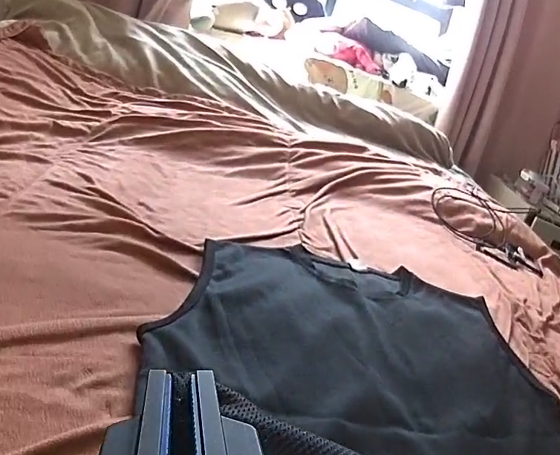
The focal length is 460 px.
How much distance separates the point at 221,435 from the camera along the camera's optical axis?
0.090 metres

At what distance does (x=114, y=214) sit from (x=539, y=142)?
6.445 ft

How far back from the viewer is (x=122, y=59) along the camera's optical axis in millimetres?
1078

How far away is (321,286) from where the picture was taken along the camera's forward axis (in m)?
0.512

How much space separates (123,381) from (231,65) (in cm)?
112.0

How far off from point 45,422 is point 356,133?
3.999 feet

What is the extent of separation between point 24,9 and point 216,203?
990 millimetres

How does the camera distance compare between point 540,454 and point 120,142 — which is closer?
point 540,454

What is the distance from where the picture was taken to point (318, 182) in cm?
87.6

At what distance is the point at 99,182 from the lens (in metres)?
0.618

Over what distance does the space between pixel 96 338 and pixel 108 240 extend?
16.0 centimetres

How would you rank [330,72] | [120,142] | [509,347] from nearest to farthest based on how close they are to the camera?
1. [509,347]
2. [120,142]
3. [330,72]

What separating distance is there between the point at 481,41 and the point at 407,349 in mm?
1660

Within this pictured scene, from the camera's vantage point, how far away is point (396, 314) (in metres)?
0.497

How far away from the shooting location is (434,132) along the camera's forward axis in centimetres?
142.7

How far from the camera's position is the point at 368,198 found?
916 millimetres

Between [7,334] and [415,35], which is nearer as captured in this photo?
[7,334]

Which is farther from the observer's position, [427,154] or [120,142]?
[427,154]

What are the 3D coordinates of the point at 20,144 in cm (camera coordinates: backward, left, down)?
(-65.2, 41.7, -14.5)

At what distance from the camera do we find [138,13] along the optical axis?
1.514 meters

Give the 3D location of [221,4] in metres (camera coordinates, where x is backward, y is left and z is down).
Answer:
(-1.618, 0.186, -0.867)

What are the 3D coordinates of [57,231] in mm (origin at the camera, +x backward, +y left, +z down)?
(-465, 246, 3)

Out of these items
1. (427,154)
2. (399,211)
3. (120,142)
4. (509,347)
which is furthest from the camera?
(427,154)
